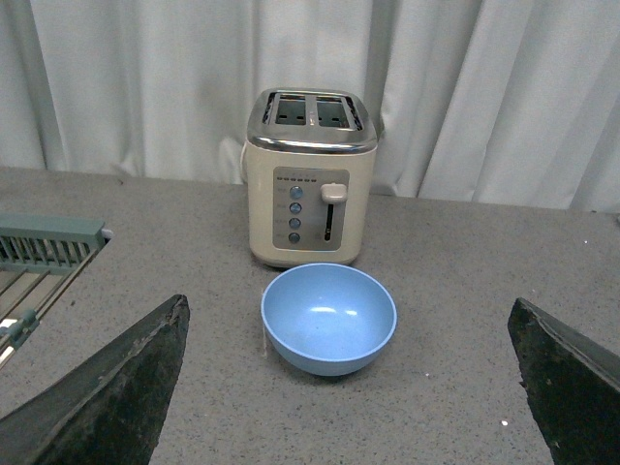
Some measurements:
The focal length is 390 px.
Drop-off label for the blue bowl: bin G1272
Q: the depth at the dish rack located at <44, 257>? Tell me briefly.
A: Approximately 593 mm.
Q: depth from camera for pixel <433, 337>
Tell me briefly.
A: 439 mm.
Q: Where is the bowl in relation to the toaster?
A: The bowl is directly in front of the toaster.
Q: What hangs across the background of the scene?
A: Pale, pleated curtains
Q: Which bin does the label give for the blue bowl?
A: The label gives bin G1272 for the blue bowl.
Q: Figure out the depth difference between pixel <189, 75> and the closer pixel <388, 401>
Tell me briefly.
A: Pixel <189, 75> is 266 mm farther back.
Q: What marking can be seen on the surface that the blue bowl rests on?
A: The surface is grey with a fine speckled texture.
